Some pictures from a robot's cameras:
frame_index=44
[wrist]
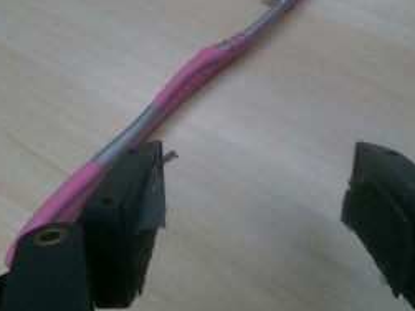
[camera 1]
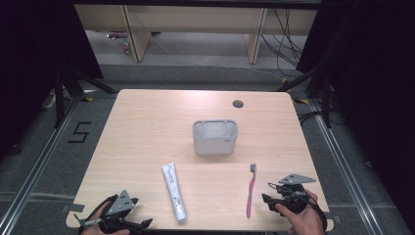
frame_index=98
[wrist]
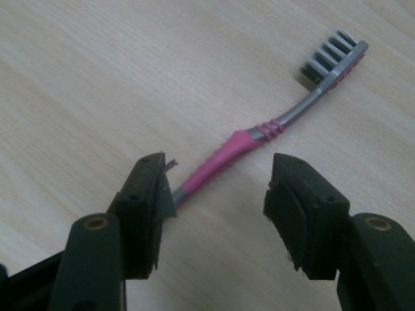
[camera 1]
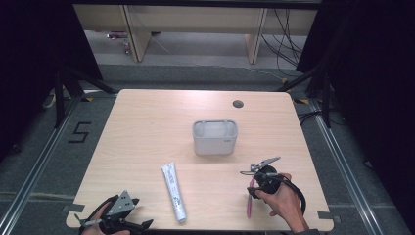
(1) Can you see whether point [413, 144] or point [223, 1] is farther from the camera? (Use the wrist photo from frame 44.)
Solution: point [223, 1]
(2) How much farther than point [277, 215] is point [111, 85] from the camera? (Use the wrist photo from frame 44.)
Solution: 1.1 inches
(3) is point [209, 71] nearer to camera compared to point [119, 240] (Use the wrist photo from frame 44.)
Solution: no
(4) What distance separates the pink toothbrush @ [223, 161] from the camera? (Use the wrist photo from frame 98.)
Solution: 4.9 inches
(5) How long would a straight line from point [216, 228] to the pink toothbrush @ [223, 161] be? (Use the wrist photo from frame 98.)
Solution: 1.2 inches
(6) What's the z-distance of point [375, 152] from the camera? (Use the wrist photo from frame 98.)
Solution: 5.3 inches
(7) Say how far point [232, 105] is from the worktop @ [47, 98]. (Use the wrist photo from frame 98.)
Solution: 3.6 inches
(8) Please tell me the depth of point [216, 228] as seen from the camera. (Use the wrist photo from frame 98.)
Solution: 5.1 inches
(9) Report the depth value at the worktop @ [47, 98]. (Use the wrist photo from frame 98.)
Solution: 5.4 inches
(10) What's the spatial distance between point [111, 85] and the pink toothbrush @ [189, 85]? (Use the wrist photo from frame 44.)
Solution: 1.5 inches
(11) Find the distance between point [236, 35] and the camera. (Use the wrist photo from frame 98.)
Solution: 5.5 inches
